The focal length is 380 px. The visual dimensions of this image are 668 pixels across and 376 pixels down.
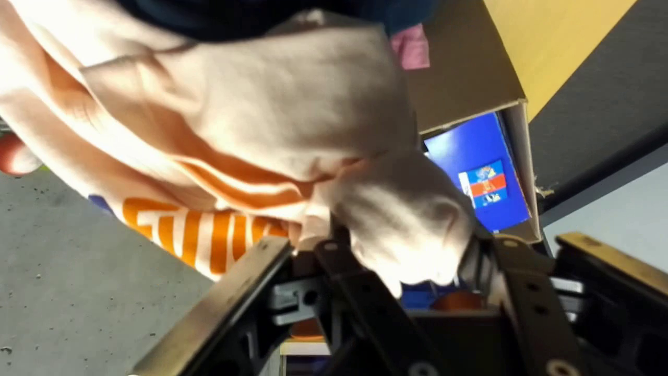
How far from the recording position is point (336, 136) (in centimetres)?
16.5

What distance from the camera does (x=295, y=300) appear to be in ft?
0.39

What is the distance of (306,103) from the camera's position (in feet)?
0.54

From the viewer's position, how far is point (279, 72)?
0.16 m

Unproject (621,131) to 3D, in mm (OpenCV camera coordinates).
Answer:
(1365, -269, 1817)

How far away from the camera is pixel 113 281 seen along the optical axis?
2.317 ft

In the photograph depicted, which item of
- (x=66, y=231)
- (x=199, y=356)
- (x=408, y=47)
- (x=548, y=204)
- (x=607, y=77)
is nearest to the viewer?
(x=199, y=356)

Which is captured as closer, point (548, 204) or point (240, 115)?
point (240, 115)

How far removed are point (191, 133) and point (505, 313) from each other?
14.6 centimetres

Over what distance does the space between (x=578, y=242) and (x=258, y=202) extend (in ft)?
0.41

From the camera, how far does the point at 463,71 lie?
1.251 feet

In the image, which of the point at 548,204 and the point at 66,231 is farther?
the point at 548,204

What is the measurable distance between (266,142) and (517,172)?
394 mm

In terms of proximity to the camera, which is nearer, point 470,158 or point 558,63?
point 470,158

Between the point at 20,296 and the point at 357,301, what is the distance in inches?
32.28

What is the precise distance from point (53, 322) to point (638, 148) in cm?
237.4

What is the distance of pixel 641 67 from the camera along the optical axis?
1515mm

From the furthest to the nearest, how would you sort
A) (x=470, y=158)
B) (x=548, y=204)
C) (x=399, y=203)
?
(x=548, y=204)
(x=470, y=158)
(x=399, y=203)

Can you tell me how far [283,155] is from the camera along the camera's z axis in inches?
6.61

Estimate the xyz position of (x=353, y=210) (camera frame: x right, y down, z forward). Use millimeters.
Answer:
(8, 9, 154)

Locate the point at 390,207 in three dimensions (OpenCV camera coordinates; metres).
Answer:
(0.022, 0.007, 0.151)

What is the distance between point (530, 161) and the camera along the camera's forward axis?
416 millimetres

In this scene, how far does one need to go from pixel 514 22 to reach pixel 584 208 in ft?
6.22
